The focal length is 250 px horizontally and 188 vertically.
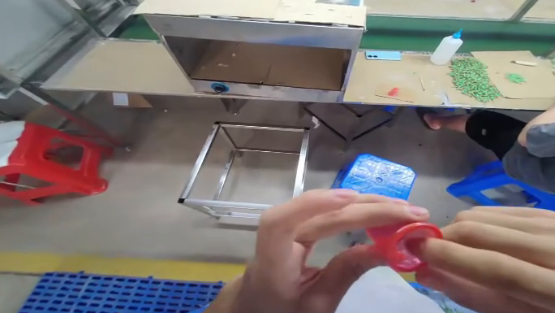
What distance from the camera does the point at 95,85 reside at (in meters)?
1.208

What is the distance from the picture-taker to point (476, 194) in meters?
1.290

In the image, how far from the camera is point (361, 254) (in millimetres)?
158

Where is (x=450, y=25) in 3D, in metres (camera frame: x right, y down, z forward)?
(0.984, -0.985, 1.217)

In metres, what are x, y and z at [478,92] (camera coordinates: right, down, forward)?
(0.840, -0.353, 0.919)

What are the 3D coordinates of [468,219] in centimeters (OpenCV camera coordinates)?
(11.8, 5.1, 14.9)

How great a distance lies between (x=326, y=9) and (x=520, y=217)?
2.498 feet

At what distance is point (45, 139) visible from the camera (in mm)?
1456

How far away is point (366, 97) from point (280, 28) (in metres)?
0.467

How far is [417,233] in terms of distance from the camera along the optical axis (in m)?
0.140

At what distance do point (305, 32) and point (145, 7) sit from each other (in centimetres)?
45.3

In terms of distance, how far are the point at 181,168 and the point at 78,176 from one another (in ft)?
1.838

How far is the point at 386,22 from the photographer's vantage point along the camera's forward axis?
4.042 feet

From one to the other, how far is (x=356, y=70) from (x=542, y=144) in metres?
0.773

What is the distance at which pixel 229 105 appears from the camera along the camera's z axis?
5.805 ft

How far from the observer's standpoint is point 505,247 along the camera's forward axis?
126mm

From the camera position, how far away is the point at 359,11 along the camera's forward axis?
0.617m
